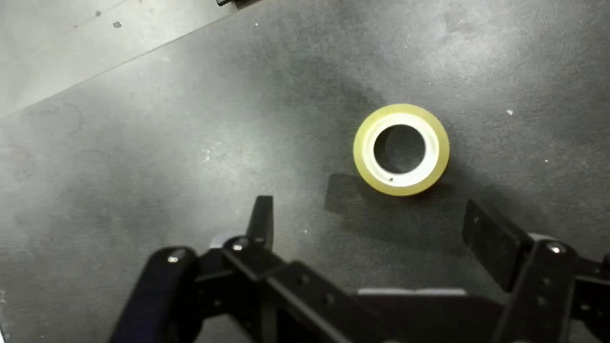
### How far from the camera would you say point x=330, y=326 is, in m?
~0.074 m

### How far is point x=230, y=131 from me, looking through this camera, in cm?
~20.9 cm

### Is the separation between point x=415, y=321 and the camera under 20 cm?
yes

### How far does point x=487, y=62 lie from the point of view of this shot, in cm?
~17.2 cm

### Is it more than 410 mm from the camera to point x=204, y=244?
no

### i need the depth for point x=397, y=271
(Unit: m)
~0.191 m

